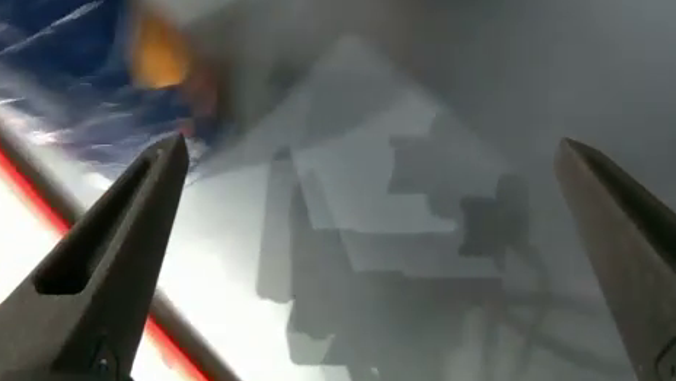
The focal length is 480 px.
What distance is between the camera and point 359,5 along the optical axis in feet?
0.761

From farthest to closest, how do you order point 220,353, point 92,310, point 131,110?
point 220,353 → point 131,110 → point 92,310

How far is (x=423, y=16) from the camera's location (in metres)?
0.231

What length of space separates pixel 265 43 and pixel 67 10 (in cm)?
13.2

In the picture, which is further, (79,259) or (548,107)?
(548,107)

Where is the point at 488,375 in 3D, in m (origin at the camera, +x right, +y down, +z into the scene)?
(0.061, 0.074, 0.195)

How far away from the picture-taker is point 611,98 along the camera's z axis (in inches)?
8.79

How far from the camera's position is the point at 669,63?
227 mm

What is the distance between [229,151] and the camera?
21.5 centimetres

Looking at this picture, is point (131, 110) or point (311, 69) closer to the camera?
point (131, 110)

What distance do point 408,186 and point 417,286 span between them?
44mm

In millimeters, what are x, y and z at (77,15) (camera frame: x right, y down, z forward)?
(-58, -39, 104)

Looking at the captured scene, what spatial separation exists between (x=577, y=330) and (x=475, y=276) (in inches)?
1.84

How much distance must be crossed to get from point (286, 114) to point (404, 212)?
0.070 meters

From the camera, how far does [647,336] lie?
0.290 ft

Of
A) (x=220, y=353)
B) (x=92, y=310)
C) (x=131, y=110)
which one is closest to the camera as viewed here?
(x=92, y=310)

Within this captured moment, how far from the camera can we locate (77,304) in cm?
7.4

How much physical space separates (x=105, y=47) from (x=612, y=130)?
0.214m

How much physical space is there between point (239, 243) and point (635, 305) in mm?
154

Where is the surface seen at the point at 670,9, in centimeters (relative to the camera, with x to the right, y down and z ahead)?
(16.9, -9.2, 23.4)

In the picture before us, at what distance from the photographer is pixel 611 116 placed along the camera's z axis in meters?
0.222

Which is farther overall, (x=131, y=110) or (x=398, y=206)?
(x=398, y=206)

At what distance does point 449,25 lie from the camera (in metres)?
0.230
